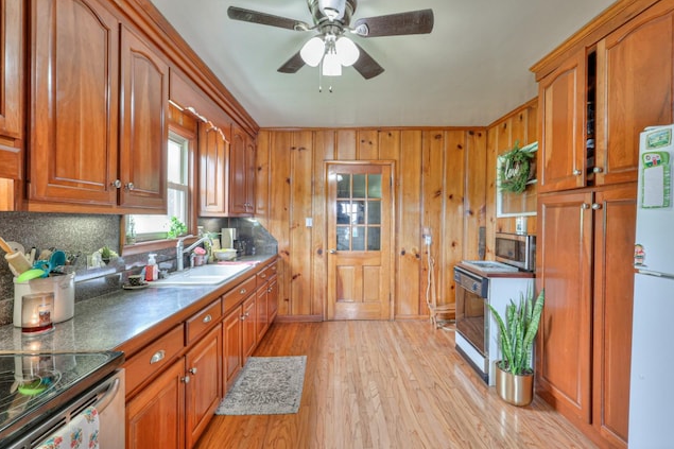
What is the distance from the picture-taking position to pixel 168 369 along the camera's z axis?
4.50 ft

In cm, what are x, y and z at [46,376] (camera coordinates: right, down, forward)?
(-82, 43, 85)

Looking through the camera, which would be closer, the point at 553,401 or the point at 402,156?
the point at 553,401

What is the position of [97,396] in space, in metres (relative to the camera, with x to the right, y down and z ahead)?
(-0.74, 0.53, 0.92)

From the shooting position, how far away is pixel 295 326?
370cm

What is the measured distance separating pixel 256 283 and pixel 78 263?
144 cm

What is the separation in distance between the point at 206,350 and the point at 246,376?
904mm

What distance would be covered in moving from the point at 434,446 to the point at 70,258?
2205 millimetres

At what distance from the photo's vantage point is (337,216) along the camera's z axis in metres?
3.89

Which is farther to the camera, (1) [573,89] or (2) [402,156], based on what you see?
(2) [402,156]

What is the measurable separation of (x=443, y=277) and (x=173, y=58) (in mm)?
3574

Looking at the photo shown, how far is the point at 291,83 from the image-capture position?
2.57 metres

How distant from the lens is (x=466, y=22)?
1.77m

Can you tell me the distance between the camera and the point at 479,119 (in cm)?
352

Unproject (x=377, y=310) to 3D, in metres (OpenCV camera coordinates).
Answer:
(0.52, 1.11, 3.85)

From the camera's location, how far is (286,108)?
3.18 meters

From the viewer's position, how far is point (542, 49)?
2.05 m

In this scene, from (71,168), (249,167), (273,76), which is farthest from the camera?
(249,167)

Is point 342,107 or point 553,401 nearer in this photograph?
point 553,401

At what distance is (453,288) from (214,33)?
3.64 meters

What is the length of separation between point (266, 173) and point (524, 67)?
289 centimetres

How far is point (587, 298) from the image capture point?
1.78m

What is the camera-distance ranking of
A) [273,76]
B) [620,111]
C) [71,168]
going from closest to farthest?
[71,168] → [620,111] → [273,76]
